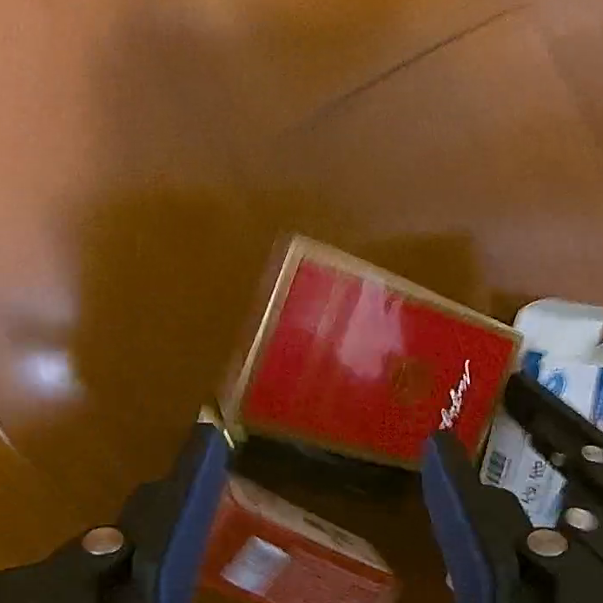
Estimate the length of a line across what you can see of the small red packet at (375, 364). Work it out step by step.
Physical span ≈ 4.6 cm
Edge pixels: (337, 452), (411, 283)
Span in pixels = √((411 − 337)² + (452 − 283)²) = 184 px
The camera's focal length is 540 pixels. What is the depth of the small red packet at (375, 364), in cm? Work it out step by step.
Distance from the camera = focal length × physical span / span in pixels = 540 × 4.6 / 184 = 13.5 cm
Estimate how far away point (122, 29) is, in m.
0.142
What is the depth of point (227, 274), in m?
0.159
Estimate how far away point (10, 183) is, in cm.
13.8
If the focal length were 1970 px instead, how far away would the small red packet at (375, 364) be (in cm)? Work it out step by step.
Distance from the camera = focal length × physical span / span in pixels = 1970 × 4.6 / 184 = 49.2 cm
